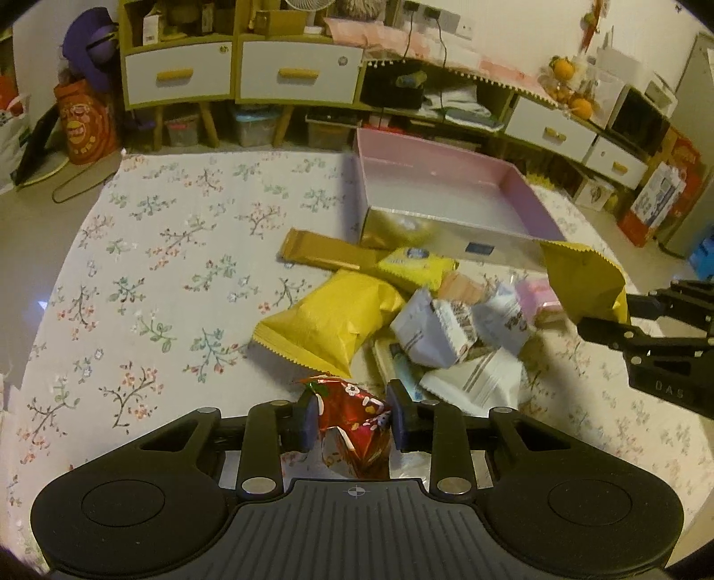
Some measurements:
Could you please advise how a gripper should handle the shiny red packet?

Grip it gently to avoid crushing it

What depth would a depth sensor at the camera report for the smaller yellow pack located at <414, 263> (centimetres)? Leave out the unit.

27.2

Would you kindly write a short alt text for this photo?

Two robot grippers hold shiny packets at a table scattered with colorful wrappers beside an open box.

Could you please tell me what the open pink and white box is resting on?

A table with a floral cloth

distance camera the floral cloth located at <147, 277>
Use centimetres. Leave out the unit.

26.1

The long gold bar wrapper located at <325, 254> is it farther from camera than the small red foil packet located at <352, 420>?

yes

